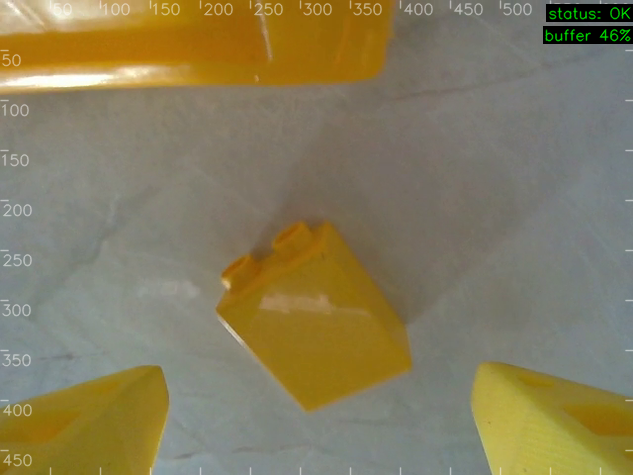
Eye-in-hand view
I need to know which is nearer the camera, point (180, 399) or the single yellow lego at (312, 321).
the single yellow lego at (312, 321)
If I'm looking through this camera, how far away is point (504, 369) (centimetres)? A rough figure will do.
around 8 centimeters
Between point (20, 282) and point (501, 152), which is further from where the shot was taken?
point (20, 282)
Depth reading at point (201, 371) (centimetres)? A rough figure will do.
around 12 centimeters
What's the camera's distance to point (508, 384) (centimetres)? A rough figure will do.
around 8 centimeters
